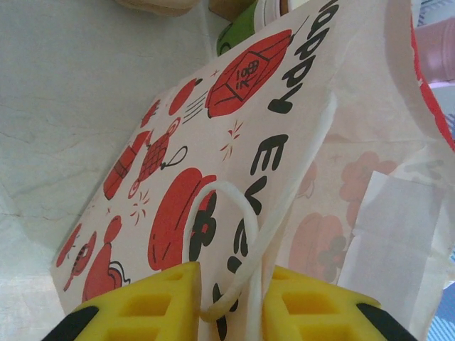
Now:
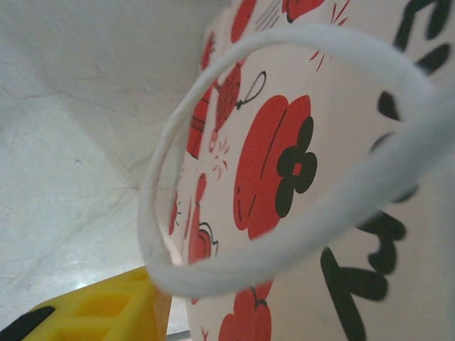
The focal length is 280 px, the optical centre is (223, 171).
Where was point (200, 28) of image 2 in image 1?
[117, 72]
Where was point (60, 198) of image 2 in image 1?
out of view
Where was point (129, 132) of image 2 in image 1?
[21, 159]
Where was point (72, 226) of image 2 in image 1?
out of view
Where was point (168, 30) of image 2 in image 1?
[83, 68]
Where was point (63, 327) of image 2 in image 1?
on the gripper
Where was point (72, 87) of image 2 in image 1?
out of view
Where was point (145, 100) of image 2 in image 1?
[45, 130]
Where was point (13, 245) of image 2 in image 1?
out of view
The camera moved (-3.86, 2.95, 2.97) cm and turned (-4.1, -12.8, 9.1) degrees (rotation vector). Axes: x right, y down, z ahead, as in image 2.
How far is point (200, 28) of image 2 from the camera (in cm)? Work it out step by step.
Match in image 1: (117, 72)
Lens distortion: small
Corrected for the turn = (117, 72) rotated by (4.1, 12.8, -9.1) degrees = (167, 69)
Parallax in y = 69 - 28 = 41 px
Pixels from centre = 69 - 171 = -102 px
Depth = (focal length · move down - pixels from centre · move ahead) / parallax = (280 · 2.95 - (-102) · 2.97) / 41 = (826 - (-302.94)) / 41 = 1128.94 / 41 = 27.5 cm
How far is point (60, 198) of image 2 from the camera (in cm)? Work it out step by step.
Match in image 1: out of view, so can't triangulate
Estimated depth ≈ 23.6 cm
